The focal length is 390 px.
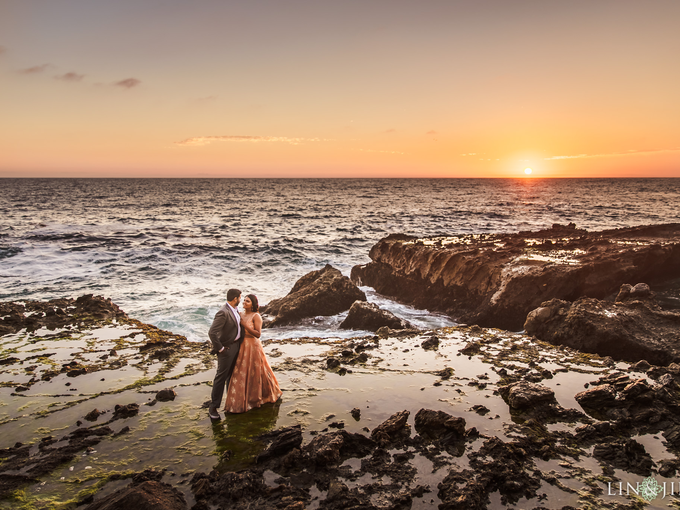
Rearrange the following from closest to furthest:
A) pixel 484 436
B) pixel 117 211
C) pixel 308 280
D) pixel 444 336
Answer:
pixel 484 436 → pixel 444 336 → pixel 308 280 → pixel 117 211

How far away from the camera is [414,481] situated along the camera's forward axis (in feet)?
16.9

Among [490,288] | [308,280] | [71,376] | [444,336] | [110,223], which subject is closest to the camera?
[71,376]

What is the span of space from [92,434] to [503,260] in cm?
1358

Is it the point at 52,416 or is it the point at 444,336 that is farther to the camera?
the point at 444,336

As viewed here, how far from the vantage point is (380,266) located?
19359mm

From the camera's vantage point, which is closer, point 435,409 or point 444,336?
point 435,409

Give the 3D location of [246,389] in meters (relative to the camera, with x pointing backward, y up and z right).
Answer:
(-7.15, -2.49, -1.74)

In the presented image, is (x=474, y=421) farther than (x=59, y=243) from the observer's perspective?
No

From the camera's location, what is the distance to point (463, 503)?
464 centimetres

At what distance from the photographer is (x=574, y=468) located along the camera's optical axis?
5.29m

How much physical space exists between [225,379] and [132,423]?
1.67m

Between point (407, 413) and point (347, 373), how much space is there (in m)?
2.61

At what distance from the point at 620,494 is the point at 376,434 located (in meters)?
3.17

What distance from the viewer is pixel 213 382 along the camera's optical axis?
23.4 feet

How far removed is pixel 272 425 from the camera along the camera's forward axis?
6636 millimetres

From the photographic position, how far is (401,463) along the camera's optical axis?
216 inches

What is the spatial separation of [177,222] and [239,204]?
29.1 metres

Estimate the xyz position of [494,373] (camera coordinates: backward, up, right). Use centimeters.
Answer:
(-834, -257, 333)

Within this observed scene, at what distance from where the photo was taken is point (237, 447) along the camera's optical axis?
600 centimetres

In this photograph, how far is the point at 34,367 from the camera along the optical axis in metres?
9.09

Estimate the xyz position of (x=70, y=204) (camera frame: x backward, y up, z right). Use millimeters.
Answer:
(-62876, 8186, -43923)

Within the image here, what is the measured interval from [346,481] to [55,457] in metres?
4.30
